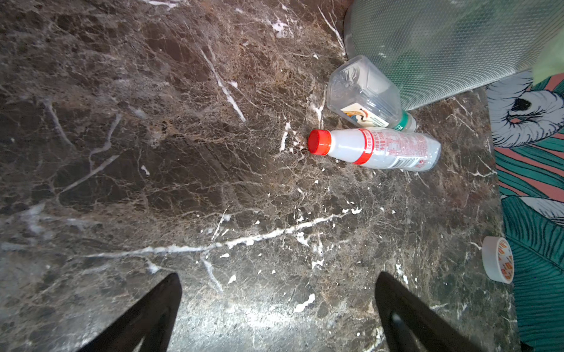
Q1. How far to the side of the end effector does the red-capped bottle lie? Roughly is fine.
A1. It comes to 135 millimeters right.

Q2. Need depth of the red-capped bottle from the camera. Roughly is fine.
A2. It's roughly 255 millimeters from the lens.

